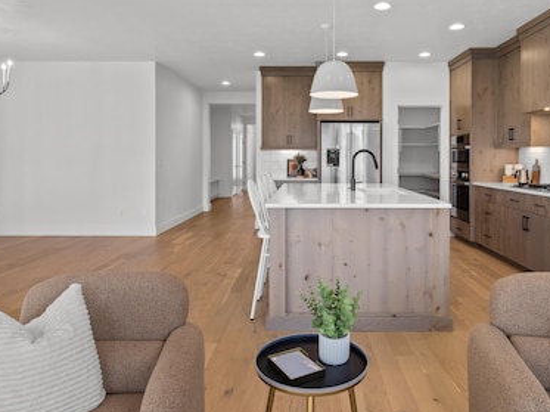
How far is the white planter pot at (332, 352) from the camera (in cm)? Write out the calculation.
Endpoints: (318, 350), (350, 350)
True size ≈ 11.6 cm
Size in the image = 350 − 318 = 32 px
Focal length ≈ 420 px
Distance = focal length × true size ÷ size in the image = 420 × 11.6 ÷ 32 = 152.2 cm
